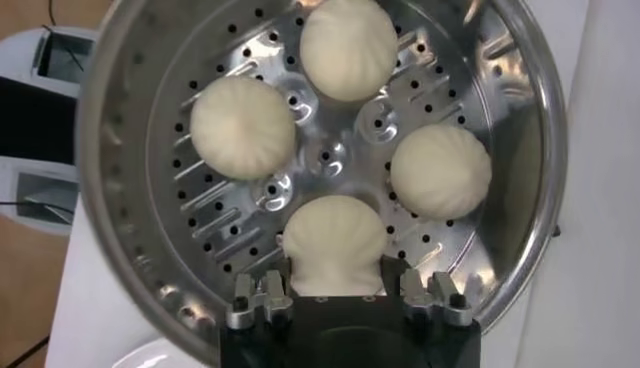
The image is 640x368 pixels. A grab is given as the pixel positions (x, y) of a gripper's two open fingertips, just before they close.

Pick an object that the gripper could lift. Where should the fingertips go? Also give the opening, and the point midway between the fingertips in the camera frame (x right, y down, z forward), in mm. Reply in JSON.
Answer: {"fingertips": [[208, 177], [283, 84]], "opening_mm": 90, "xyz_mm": [-58, -45, 248]}

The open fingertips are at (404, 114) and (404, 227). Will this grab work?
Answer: No

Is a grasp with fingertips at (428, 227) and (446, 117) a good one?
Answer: Yes

